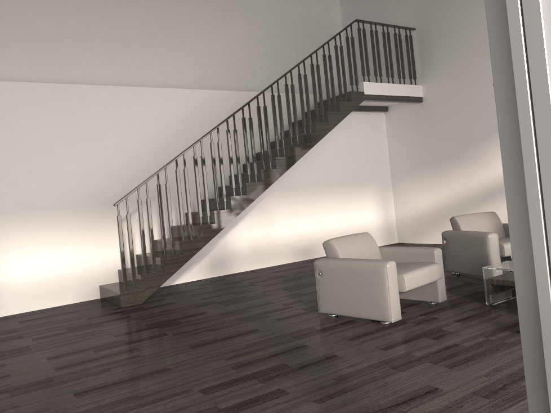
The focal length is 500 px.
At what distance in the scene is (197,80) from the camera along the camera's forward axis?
8.99m

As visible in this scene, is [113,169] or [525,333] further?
[113,169]

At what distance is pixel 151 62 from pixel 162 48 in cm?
34

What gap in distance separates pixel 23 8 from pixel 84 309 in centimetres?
468

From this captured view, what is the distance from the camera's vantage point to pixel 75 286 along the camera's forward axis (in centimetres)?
679

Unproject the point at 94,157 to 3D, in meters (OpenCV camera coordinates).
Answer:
(-2.55, -0.69, 6.97)

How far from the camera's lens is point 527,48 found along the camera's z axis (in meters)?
1.05

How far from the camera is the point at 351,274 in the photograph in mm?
4457

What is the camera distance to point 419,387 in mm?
2919

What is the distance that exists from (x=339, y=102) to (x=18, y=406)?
6421 mm

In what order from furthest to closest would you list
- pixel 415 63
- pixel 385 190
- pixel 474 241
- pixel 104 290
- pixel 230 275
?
pixel 385 190 → pixel 415 63 → pixel 230 275 → pixel 104 290 → pixel 474 241

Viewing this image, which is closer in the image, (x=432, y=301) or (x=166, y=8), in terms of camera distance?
(x=432, y=301)

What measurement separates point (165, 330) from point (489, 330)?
9.36 feet

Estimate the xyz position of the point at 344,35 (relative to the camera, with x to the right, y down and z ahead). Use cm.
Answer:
(154, -379, 1094)

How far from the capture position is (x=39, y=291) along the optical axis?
6.54 meters

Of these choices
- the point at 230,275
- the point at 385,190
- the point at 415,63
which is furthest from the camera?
the point at 385,190

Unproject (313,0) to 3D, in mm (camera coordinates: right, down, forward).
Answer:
(824, -4438, 10568)

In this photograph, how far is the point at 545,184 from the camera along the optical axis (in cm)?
105

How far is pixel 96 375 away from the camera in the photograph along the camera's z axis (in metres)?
3.68

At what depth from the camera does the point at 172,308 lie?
5.80m

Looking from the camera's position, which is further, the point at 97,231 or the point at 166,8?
the point at 166,8

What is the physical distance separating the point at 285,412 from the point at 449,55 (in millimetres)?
7741

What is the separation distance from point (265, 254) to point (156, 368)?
191 inches
